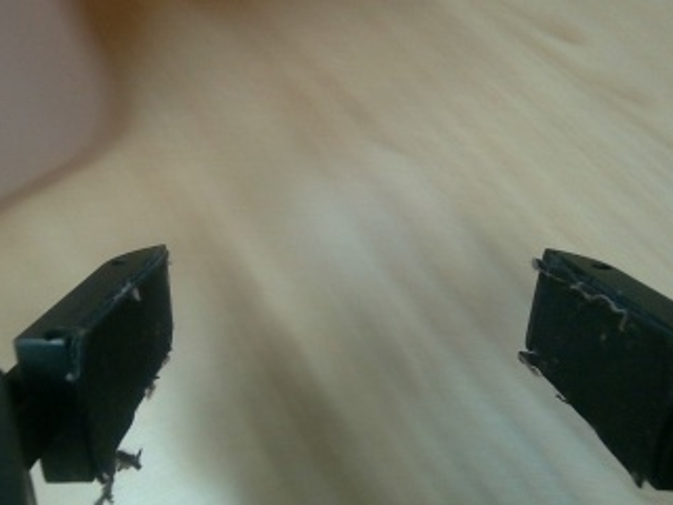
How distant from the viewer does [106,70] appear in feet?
0.55

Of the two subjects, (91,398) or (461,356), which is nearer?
(91,398)

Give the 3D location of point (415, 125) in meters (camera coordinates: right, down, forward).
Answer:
(0.029, -0.047, 0.173)

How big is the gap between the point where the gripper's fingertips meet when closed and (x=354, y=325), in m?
0.04

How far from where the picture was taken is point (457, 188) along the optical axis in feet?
0.54

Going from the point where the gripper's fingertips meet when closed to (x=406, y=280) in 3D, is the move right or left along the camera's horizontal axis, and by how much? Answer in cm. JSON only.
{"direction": "right", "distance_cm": 2.2}

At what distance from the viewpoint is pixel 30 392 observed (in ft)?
0.20

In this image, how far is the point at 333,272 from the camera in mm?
149

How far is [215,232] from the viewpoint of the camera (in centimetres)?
14.9

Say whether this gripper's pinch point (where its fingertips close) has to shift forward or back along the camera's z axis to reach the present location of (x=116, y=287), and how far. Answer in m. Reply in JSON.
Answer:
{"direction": "back", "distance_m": 0.040}

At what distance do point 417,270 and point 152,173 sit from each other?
0.10m

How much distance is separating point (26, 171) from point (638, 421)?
178mm

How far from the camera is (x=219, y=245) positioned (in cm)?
14.7

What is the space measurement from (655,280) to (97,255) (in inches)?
7.24

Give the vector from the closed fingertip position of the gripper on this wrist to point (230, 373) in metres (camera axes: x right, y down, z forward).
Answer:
(-0.032, 0.029, 0.021)

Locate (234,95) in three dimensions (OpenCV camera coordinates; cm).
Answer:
(-3.8, -5.9, 16.8)

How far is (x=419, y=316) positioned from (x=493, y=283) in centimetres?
2.8

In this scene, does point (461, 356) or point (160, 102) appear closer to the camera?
point (461, 356)

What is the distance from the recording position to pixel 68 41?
17.0cm

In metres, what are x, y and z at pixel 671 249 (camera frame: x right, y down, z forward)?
(0.115, -0.001, 0.165)

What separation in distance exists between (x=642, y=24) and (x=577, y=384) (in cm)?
19.1

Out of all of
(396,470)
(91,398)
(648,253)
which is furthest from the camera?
(648,253)

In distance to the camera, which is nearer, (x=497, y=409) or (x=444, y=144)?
(x=497, y=409)

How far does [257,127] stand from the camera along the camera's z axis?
16.5 cm

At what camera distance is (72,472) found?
0.208 feet

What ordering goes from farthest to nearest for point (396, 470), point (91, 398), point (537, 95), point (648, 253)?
point (537, 95), point (648, 253), point (396, 470), point (91, 398)

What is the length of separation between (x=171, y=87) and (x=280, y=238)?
74 mm
